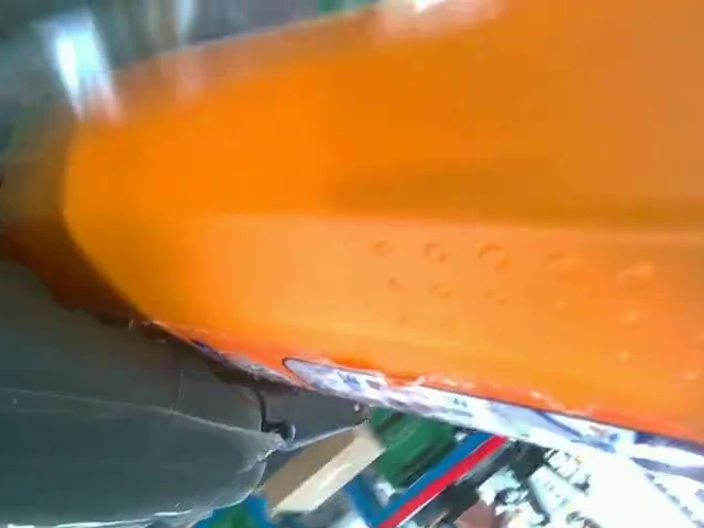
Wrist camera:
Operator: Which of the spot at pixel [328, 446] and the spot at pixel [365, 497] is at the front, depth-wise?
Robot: The spot at pixel [328, 446]
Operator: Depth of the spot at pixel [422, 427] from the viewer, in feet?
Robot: 7.3ft
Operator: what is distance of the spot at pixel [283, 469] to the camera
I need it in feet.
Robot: 2.7ft
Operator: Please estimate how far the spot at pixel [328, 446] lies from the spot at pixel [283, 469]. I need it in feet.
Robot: 0.3ft
